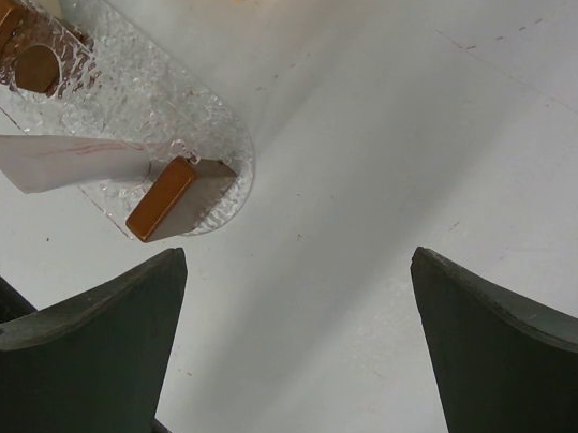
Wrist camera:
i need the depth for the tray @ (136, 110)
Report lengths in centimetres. 34.8
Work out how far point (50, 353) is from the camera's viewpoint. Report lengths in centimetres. 7.1
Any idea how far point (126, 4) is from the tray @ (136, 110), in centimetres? 8.9
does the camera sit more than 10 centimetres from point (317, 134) Yes
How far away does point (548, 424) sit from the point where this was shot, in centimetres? 6.9
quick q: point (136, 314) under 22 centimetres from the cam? Yes
